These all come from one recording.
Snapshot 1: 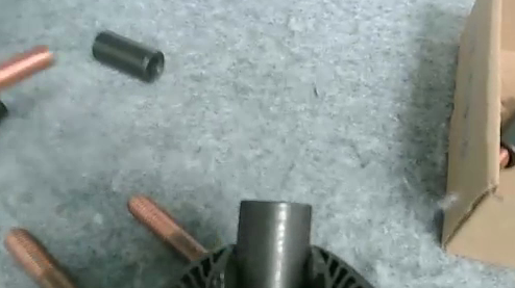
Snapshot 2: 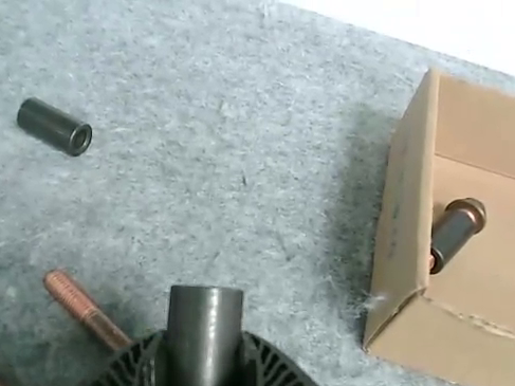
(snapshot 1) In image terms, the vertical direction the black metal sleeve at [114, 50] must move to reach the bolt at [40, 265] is down.
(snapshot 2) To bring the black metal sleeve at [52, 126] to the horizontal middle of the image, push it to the right.
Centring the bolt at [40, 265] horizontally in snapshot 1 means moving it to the right.
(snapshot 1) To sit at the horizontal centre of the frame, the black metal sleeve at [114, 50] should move right.
